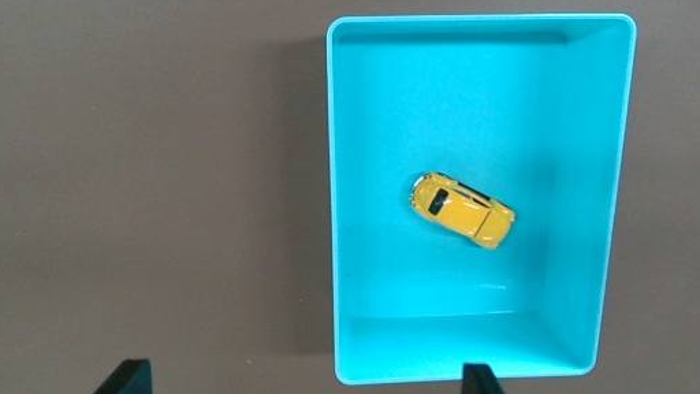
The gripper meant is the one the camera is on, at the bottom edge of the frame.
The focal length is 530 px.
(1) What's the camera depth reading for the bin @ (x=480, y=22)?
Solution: Roughly 42.2 cm.
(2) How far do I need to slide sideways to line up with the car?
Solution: 12.6 cm right.
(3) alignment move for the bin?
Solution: 12.1 cm right, 15.7 cm up.
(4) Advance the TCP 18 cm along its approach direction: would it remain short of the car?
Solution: Yes.
